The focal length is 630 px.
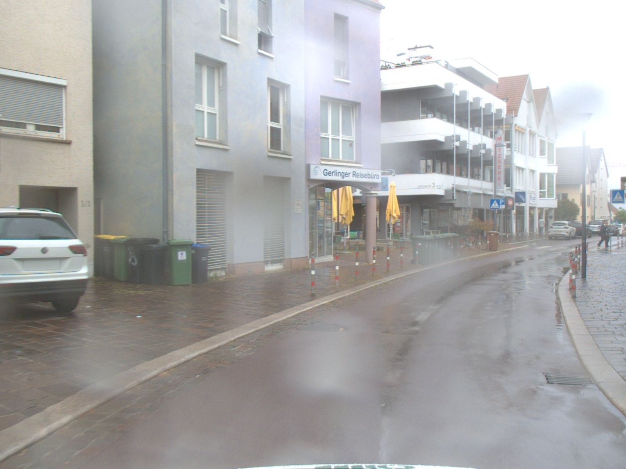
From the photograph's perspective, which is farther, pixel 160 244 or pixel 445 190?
pixel 445 190

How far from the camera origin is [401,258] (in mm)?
27179

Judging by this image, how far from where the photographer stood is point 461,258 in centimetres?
2778

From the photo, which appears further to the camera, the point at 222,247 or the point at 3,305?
the point at 222,247

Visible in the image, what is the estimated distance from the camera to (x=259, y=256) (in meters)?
18.8

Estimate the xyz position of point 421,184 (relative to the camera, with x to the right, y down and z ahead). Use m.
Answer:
(7.37, -3.25, 42.73)

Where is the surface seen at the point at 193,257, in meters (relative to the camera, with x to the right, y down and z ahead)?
(-2.87, 0.52, 15.22)

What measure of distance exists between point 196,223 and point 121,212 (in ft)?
7.60

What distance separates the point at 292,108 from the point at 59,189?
7458mm

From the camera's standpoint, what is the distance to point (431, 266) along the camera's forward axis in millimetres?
23257

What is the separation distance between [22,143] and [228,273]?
6.15m

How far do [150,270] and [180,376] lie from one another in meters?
9.30

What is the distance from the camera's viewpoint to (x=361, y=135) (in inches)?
917

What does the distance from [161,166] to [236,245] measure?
3.17 meters

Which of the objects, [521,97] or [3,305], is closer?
[3,305]

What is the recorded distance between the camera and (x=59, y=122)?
15837 mm

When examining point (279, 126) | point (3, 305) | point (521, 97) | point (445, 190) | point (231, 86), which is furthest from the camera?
point (521, 97)

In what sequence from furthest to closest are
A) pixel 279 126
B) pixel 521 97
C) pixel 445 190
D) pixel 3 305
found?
pixel 521 97
pixel 445 190
pixel 279 126
pixel 3 305

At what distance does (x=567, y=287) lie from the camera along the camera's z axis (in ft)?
54.2

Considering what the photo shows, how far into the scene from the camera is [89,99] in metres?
16.4

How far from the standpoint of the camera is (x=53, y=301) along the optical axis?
9.65 metres

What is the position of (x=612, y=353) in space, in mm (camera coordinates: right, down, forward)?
(3748, 1418, 7801)

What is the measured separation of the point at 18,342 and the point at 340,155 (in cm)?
1520
